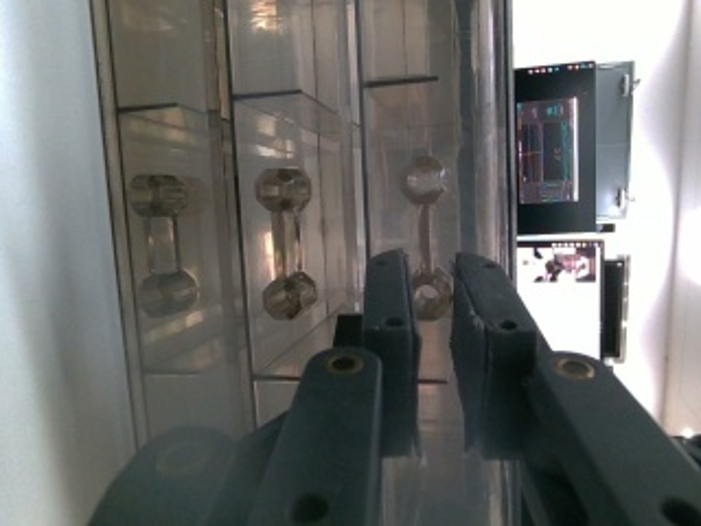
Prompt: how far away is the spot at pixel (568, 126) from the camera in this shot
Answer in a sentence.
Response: The spot at pixel (568, 126) sits about 1.623 m away.

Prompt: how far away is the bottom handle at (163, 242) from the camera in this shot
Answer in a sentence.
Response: The bottom handle at (163, 242) sits about 0.129 m away.

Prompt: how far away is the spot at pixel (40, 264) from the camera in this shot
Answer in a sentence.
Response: The spot at pixel (40, 264) sits about 0.114 m away.

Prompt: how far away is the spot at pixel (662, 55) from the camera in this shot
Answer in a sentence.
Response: The spot at pixel (662, 55) sits about 3.070 m away.

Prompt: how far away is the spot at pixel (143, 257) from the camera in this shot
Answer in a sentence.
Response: The spot at pixel (143, 257) sits about 0.130 m away.

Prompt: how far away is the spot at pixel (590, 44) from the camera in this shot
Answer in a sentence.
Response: The spot at pixel (590, 44) sits about 3.097 m away.

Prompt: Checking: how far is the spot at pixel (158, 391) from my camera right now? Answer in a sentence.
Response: The camera is 0.134 m from the spot at pixel (158, 391).

